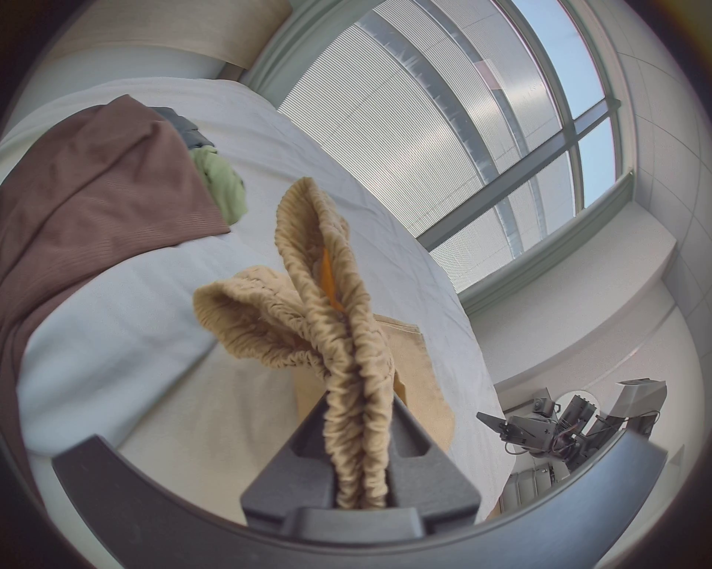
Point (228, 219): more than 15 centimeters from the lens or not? yes
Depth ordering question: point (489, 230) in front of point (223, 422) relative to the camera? no
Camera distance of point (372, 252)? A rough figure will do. 51 centimeters
